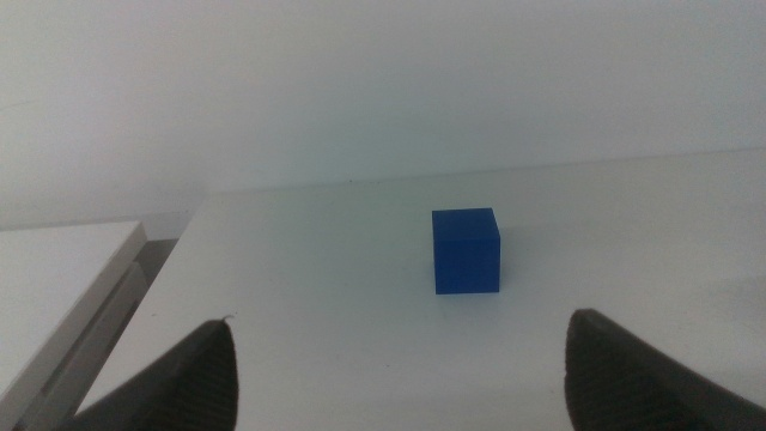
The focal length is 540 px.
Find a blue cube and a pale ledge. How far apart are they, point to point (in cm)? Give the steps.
Blue cube: pixel (464, 250), depth: about 40.4 cm
Pale ledge: pixel (72, 287), depth: about 49.2 cm
Gap across the image: about 34.5 cm
Depth gap = 49.2 - 40.4 = 8.8 cm
Distance = sqrt(gap across the image^2 + depth gap^2) = sqrt(34.5^2 + 8.8^2) = 35.6 cm
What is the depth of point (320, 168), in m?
0.63
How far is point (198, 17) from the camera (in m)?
0.55
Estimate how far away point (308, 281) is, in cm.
46.5
